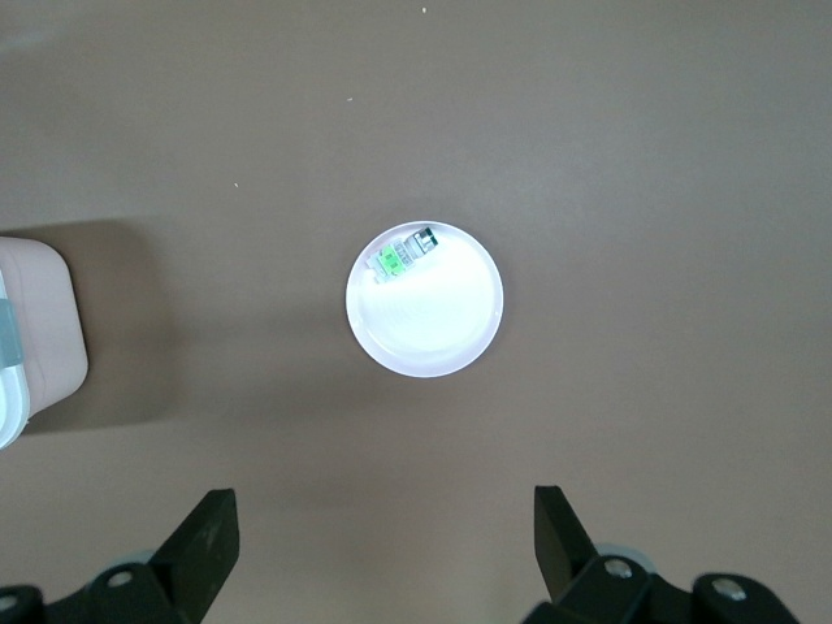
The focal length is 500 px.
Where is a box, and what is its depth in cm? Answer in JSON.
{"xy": [33, 326], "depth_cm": 52.2}
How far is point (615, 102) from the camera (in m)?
0.570
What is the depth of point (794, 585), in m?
0.648
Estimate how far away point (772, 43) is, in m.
0.557
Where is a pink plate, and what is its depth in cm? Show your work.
Position in the image: (436, 332)
Opposite edges: (369, 355), (480, 243)
Apparent span = √((480 - 369)² + (355 - 243)²) = 158 px
Actual span ≈ 18.7 cm
Depth = focal length · actual span / apparent span = 500 · 18.7 / 158 = 59.2 cm
